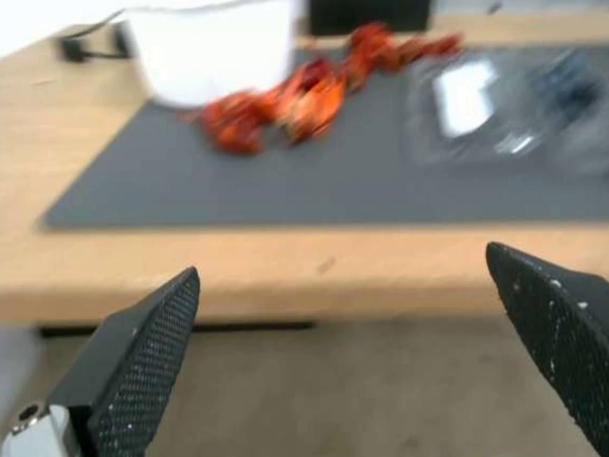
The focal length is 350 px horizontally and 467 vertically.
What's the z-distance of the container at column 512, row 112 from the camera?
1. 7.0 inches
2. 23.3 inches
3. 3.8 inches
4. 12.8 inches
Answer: 4
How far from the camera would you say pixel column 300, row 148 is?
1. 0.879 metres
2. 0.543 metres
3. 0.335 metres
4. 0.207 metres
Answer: 3
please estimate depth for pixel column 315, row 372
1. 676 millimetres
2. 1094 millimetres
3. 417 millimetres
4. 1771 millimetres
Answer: 2
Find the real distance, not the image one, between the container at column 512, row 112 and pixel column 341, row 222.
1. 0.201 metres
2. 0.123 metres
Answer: 1
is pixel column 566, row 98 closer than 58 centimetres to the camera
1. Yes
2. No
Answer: 1
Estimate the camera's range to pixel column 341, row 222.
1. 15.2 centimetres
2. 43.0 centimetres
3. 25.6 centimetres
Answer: 3
